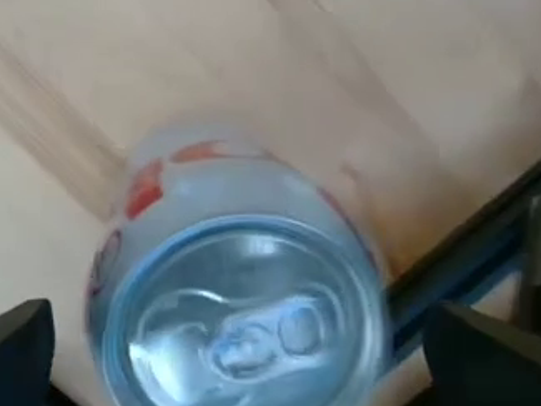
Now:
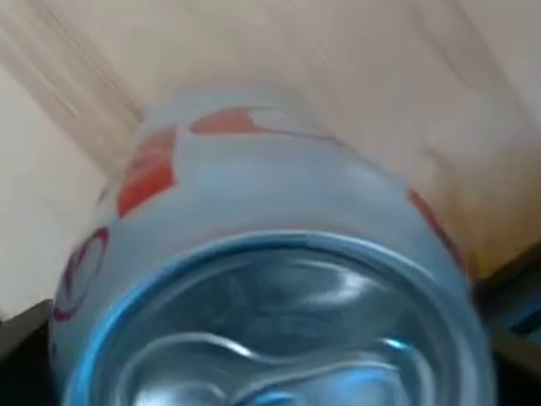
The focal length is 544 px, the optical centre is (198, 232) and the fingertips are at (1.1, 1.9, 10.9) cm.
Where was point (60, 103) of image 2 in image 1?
[48, 153]
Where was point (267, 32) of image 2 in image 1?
[210, 81]
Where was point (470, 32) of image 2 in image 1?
[368, 72]
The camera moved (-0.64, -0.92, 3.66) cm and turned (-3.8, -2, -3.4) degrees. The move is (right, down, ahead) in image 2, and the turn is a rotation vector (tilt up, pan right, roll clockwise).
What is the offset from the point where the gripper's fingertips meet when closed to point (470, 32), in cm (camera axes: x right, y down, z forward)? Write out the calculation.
Same point in image 1: (368, 72)
Lens distortion: small
Corrected for the turn = (368, 72) rotated by (3.8, 2, 3.4) degrees = (404, 41)
Shift in x = 404 - 470 = -66 px
Pixels from centre = 404 - 198 = 206 px
Depth = (focal length × move right - pixels from centre × move ahead) / shift = (544 × (-0.64) - 206 × 3.66) / (-66) = (-348.16 - 753.96) / (-66) = -1102.12 / (-66) = 16.7 cm
Right of the camera = (x - centre x) × depth / focal length = (470 - 198) × 16.7 / 544 = 8.3 cm
Down from the camera = (y - centre y) × depth / focal length = (32 - 232) × 16.7 / 544 = -6.1 cm
Offset = (right, down, depth) - fingertips = (8.3, -6.1, 16.7) - (1.1, 1.9, 10.9) = (7.2, -8.0, 5.8) cm
Is that point where the fingertips would close? no
